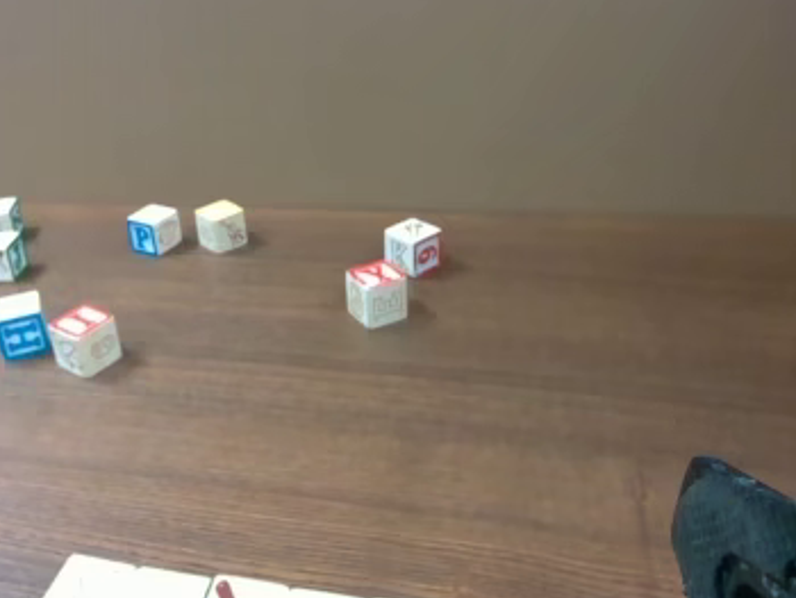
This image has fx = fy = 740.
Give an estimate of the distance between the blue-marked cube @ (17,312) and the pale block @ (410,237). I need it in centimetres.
Looks like 26.7 centimetres.
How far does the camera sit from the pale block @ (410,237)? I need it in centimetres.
The camera is 52.7 centimetres from the pale block @ (410,237).
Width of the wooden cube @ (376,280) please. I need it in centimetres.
roughly 3.9 centimetres
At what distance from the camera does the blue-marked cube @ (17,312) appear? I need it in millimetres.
Depth: 463 millimetres.
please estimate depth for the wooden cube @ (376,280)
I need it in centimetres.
Somewhere near 47.0 centimetres.
